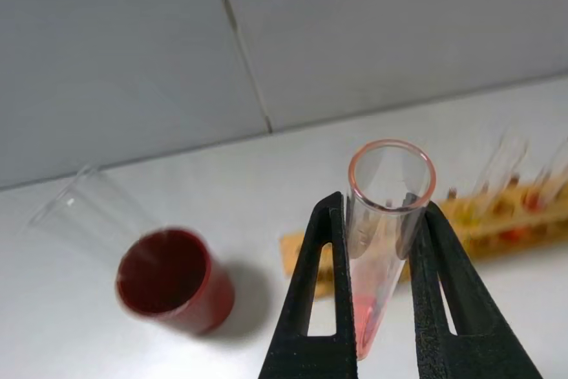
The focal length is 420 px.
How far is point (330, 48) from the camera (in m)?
0.430
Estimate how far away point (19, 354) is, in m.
0.423
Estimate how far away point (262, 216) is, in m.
0.474
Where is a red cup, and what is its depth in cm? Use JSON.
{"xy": [174, 288], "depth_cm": 41.0}
